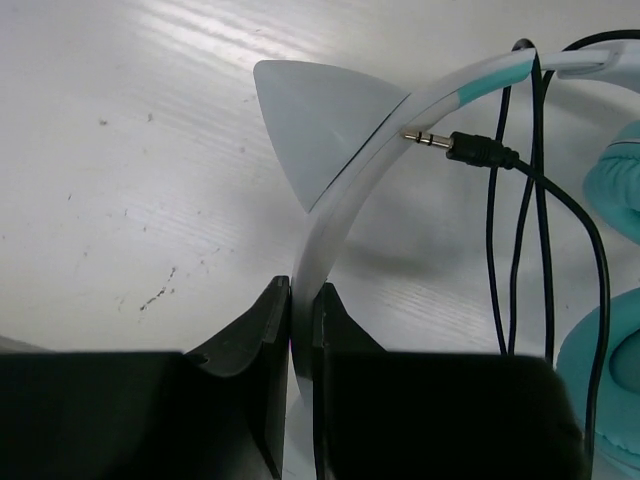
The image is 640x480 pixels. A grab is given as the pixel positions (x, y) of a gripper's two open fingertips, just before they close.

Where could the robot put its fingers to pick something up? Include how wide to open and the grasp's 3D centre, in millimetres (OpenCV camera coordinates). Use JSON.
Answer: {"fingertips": [[521, 280], [567, 265]], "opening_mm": 28, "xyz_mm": [138, 18, 239]}

